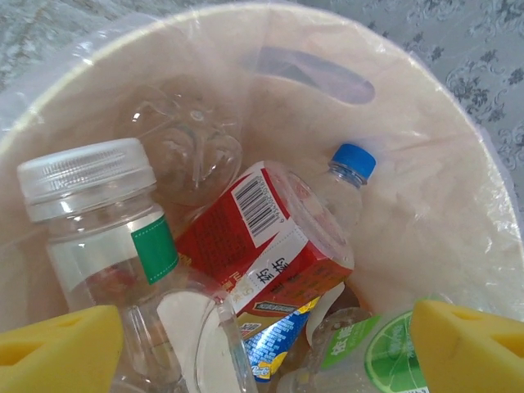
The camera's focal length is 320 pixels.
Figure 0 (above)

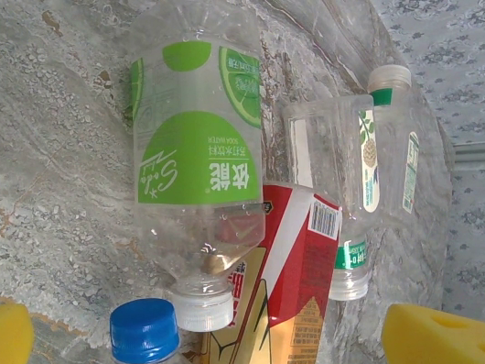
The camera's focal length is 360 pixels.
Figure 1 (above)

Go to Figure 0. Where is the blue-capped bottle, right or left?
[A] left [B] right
[B]

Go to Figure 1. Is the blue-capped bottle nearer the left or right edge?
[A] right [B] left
[B]

